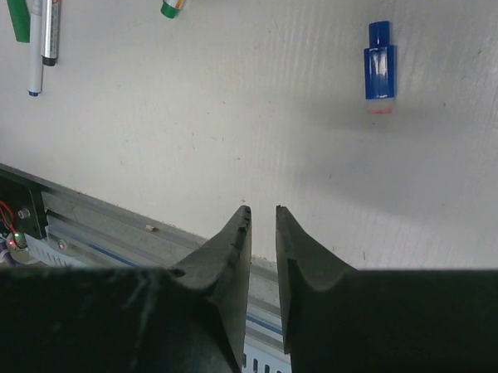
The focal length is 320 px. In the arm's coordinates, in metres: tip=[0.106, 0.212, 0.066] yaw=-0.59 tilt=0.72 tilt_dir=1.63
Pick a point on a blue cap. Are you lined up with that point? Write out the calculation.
Blue cap: at (380, 58)
Spot straight below the gripper: (304, 182)
Offset right in the picture ≈ 0.039 m
Offset up in the picture ≈ 0.068 m
Picture right, in the arm's axes = (cos(yaw), sin(yaw)) = (cos(-0.59), sin(-0.59)) = (0.831, -0.556)
Picture up, in the arm's axes = (-sin(yaw), cos(yaw)) = (0.556, 0.831)
Move = offset right · picture right + offset up · picture up = 0.039 · (0.831, -0.556) + 0.068 · (0.556, 0.831) = (0.070, 0.035) m
Target = tip + move = (0.106, 0.212) + (0.070, 0.035) = (0.176, 0.247) m
Length of the move = √(0.070² + 0.035²) = 0.078 m
Lined up (within 0.02 m)? 0.078 ≥ 0.02, so no
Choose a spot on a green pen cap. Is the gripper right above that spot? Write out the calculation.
Green pen cap: at (19, 3)
Spot straight below the gripper: (304, 182)
Offset right in the picture ≈ -0.242 m
Offset up in the picture ≈ 0.113 m
Picture right, in the arm's axes = (cos(yaw), sin(yaw)) = (cos(-0.59), sin(-0.59)) = (0.831, -0.556)
Picture up, in the arm's axes = (-sin(yaw), cos(yaw)) = (0.556, 0.831)
Move = offset right · picture right + offset up · picture up = -0.242 · (0.831, -0.556) + 0.113 · (0.556, 0.831) = (-0.138, 0.228) m
Target = tip + move = (0.106, 0.212) + (-0.138, 0.228) = (-0.032, 0.440) m
Length of the move = √((-0.138)² + 0.228²) = 0.267 m
Lined up (within 0.02 m)? 0.267 ≥ 0.02, so no
